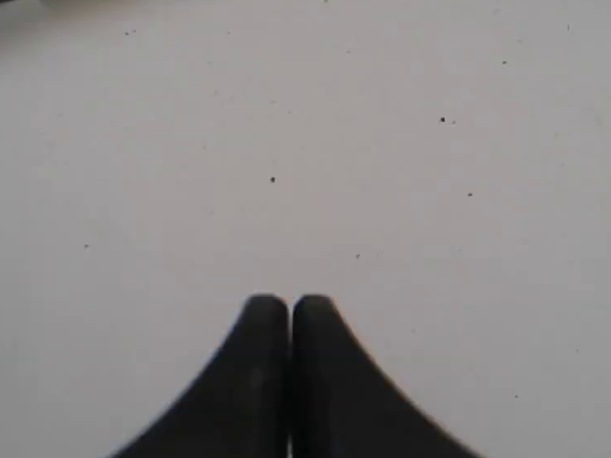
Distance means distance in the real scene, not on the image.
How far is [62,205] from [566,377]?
194 mm

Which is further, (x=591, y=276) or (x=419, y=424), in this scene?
(x=591, y=276)

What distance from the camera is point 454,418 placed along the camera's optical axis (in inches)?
10.99

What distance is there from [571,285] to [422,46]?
105mm

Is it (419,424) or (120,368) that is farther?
(120,368)

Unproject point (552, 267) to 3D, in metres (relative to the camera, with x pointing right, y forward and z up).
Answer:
(0.092, 0.282, -0.014)

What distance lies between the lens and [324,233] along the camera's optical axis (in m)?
0.274

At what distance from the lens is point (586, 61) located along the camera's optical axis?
11.06 inches

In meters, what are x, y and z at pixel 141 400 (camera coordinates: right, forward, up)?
(-0.058, 0.270, -0.061)

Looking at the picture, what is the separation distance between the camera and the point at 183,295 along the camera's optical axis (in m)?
0.270

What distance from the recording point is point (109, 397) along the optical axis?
0.269 meters

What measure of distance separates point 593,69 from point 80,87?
0.191 m

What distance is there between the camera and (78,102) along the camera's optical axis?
26.6cm

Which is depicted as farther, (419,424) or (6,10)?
(6,10)

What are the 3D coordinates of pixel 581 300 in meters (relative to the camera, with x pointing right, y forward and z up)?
(0.102, 0.283, -0.026)

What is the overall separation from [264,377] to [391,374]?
0.195 metres

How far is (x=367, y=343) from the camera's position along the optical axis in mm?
276

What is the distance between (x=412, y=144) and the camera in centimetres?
27.6

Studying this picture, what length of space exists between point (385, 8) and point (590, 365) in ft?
0.499

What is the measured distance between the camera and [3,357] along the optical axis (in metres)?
0.266
